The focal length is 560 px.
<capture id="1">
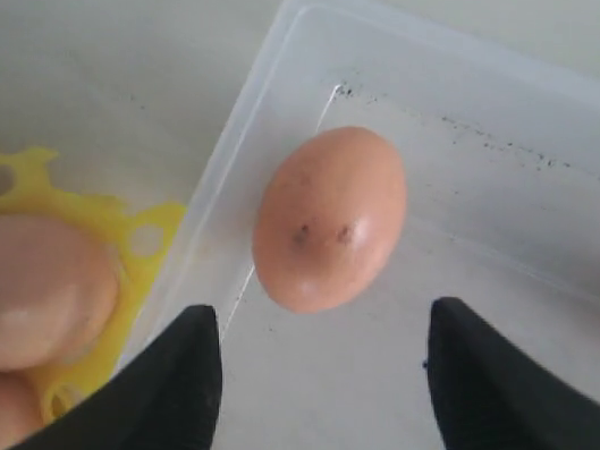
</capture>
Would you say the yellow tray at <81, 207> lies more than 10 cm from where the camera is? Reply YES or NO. YES
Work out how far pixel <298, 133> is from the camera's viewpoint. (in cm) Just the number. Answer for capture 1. 20.3
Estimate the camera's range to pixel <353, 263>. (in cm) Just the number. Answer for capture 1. 15.4
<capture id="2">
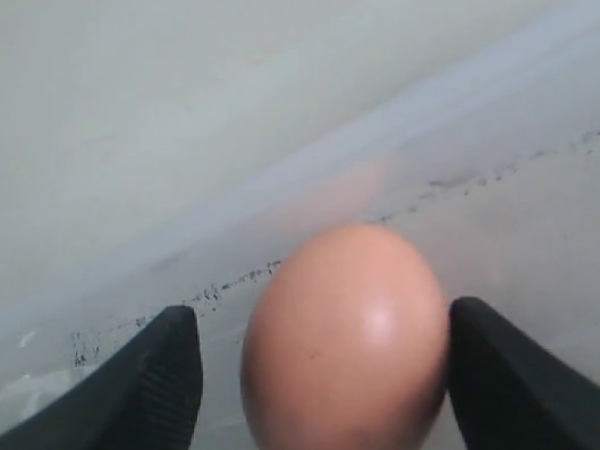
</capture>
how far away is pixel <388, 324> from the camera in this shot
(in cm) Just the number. 10.6
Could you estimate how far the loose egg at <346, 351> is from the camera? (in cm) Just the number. 10.5
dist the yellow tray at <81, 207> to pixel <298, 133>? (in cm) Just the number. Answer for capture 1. 7.8
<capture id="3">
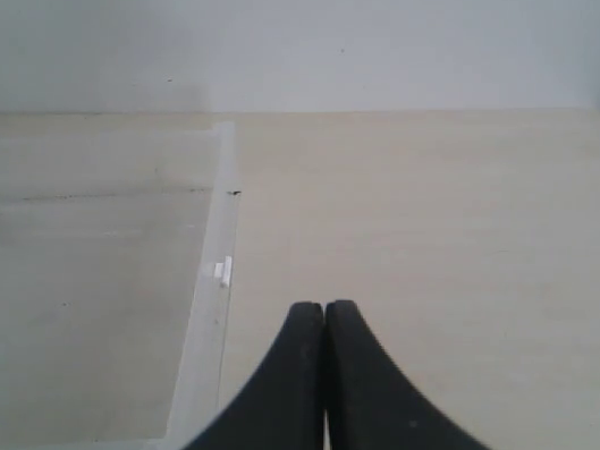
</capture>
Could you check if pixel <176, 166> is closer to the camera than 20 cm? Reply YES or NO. NO
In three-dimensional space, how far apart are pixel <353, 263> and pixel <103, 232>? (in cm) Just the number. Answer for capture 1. 8.0
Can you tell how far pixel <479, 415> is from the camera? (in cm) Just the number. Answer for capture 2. 10.3
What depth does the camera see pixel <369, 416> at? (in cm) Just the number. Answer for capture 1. 19.1
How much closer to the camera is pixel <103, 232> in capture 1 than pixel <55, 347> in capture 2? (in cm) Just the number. 4.2
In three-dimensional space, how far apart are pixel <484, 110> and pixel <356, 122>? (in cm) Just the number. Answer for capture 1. 4.4
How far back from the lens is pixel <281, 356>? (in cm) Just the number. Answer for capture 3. 9.4
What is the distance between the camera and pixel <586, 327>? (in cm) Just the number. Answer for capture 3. 38.0
